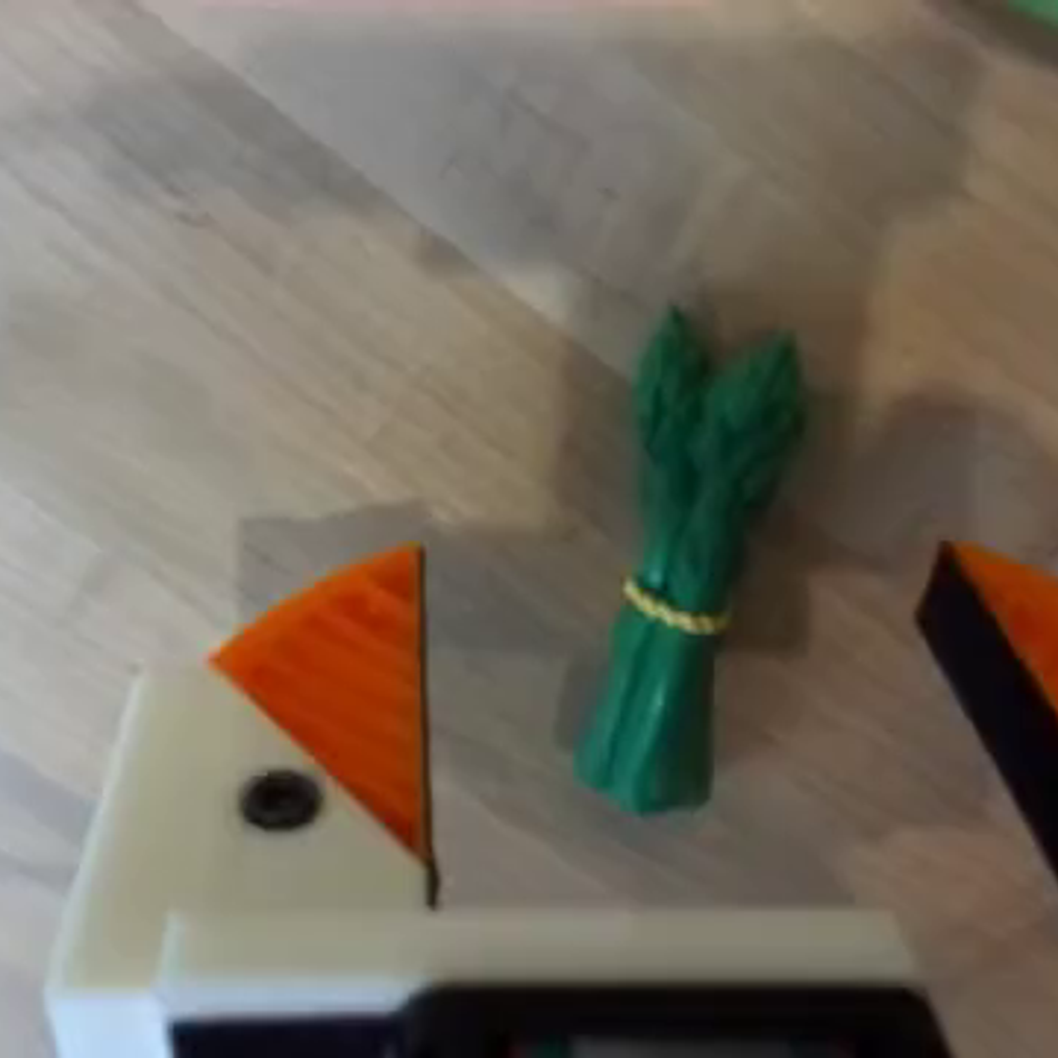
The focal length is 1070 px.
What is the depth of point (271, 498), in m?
0.222
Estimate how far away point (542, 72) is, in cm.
20.1
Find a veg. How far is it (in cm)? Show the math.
Location: (683, 574)
Edges: (619, 805), (728, 357)
Size in the image = sqrt((728 - 619)^2 + (805 - 357)^2) = 461 px
Actual size: about 9.1 cm
Depth = focal length * actual size / size in the image = 1070 * 9.1 / 461 = 21.1 cm
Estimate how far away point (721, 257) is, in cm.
20.9
